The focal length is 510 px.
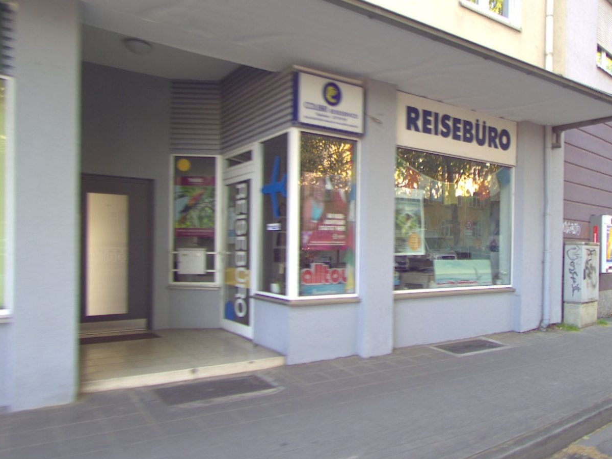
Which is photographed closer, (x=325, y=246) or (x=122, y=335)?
(x=325, y=246)

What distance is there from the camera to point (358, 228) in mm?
5994

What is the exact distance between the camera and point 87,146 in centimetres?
695

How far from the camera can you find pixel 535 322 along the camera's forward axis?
745cm

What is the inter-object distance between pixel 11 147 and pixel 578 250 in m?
7.70

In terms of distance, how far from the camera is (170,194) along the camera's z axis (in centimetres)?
752

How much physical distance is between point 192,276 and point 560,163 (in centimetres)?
628

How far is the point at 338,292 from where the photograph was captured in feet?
19.2

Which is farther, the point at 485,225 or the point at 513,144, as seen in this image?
the point at 485,225

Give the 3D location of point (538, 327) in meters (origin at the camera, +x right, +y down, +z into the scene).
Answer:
(3.61, 1.46, 7.47)

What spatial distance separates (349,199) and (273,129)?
46.0 inches

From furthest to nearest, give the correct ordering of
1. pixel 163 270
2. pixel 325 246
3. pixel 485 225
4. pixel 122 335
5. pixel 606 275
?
pixel 606 275 → pixel 485 225 → pixel 163 270 → pixel 122 335 → pixel 325 246

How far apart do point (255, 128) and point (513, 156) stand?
3909 millimetres

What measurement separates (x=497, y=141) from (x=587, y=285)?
2.88 meters

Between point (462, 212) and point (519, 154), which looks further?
point (462, 212)

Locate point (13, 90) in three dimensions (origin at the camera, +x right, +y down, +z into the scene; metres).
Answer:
(-2.25, -1.03, 4.27)

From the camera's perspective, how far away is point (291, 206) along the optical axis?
5536 millimetres

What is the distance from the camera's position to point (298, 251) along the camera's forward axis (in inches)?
220

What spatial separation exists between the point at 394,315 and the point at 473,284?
155 cm

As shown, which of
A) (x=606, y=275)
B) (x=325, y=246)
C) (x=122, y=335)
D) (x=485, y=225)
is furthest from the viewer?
(x=606, y=275)

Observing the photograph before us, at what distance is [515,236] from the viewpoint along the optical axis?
7.49 metres

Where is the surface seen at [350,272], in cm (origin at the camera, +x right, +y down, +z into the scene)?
(55, 50, 606)

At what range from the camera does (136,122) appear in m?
7.28
